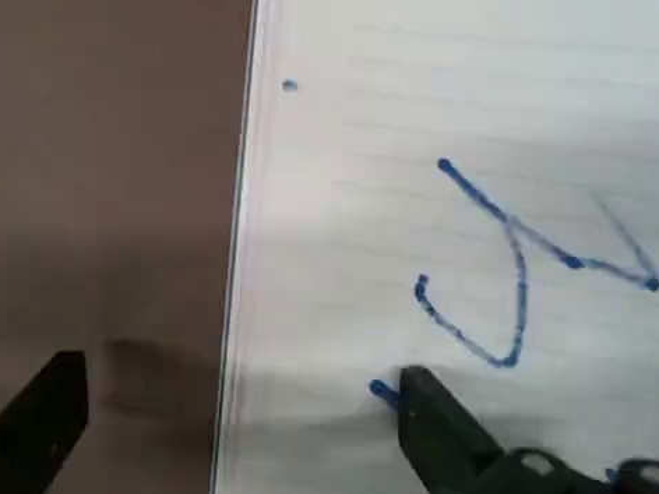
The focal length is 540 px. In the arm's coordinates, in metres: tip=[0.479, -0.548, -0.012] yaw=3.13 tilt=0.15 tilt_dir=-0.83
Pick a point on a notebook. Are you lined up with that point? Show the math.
Notebook: pixel (480, 172)
Going straight down, the gripper lands at: (249, 361)
Gap right in the image ~ 0.061 m
Gap up in the image ~ 0.055 m
Image right, in the arm's axes = (cos(yaw), sin(yaw)) = (cos(3.13), sin(3.13)) = (-1.000, 0.012)
Image up, in the arm's axes = (-sin(yaw), cos(yaw)) = (-0.012, -1.000)
Move = gap right * image right + gap up * image up = 0.061 * (-1.000, 0.012) + 0.055 * (-0.012, -1.000) = (-0.062, -0.054) m
New position = tip + move = (0.479, -0.548) + (-0.062, -0.054) = (0.417, -0.602) m
Distance to move = sqrt((-0.062)**2 + (-0.054)**2) = 0.082 m
Lined up (within 0.02 m)? 0.082 >= 0.02, so no
